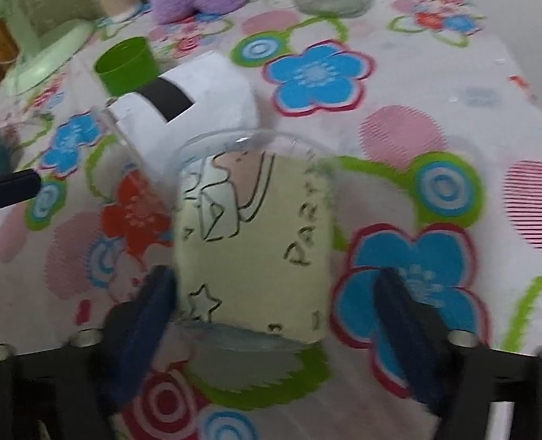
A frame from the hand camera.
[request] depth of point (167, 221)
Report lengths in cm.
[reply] 19.0 centimetres
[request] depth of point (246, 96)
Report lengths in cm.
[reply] 16.0 centimetres
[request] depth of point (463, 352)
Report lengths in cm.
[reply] 6.8 centimetres
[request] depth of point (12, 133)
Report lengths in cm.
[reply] 29.5 centimetres
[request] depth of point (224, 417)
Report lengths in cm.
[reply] 13.2 centimetres
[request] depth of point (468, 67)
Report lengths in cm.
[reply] 20.8 centimetres
